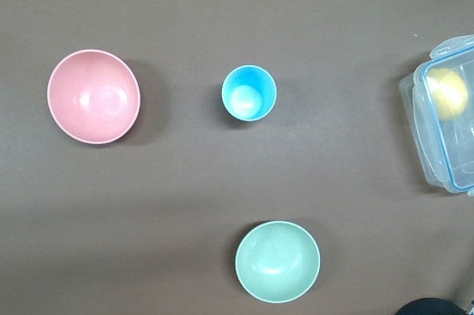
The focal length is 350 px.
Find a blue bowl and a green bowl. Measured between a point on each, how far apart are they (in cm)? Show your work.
Blue bowl: pixel (248, 90), depth ≈ 56.3 cm
Green bowl: pixel (276, 255), depth ≈ 60.2 cm
Offset in the image plane ≈ 27.6 cm
Depth offset = 60.2 - 56.3 = 3.9 cm
Straight-line distance = √(offset in the image plane² + depth offset²) = √(27.6² + 3.9²) = 27.9 cm
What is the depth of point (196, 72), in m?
0.56
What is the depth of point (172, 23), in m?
0.55
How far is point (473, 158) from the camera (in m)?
0.58
